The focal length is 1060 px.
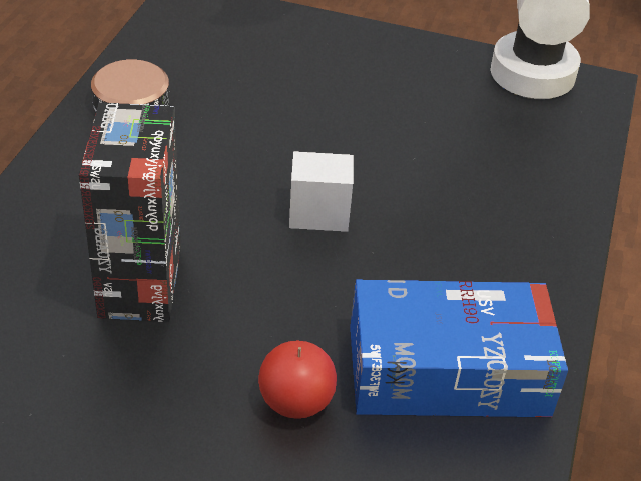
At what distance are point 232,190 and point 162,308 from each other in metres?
0.19

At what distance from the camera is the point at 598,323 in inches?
74.60

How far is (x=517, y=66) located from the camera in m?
1.21

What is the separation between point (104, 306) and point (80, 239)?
0.11 m

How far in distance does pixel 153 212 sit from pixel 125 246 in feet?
0.15

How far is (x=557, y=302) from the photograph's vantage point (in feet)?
3.27

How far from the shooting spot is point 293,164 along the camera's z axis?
1.02 m

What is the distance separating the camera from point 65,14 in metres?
2.52

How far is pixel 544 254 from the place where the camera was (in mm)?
1044

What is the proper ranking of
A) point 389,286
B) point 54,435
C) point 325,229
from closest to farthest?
point 54,435, point 389,286, point 325,229

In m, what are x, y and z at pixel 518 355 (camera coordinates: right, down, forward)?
(0.160, 0.093, 0.865)

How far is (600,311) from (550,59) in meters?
0.81

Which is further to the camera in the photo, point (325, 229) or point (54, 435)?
point (325, 229)

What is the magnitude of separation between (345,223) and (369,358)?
22.0 centimetres

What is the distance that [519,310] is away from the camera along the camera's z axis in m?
0.90

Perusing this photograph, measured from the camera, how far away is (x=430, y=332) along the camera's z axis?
87.7 centimetres

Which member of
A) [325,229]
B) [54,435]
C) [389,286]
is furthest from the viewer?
[325,229]

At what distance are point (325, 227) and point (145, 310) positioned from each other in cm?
20.6

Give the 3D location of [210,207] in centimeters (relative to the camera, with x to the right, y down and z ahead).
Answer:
(-11.0, -3.3, 106.4)

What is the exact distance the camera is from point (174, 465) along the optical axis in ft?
2.77

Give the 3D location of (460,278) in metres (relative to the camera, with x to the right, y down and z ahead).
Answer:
(0.133, 0.036, 1.014)

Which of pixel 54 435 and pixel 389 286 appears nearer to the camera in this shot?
pixel 54 435
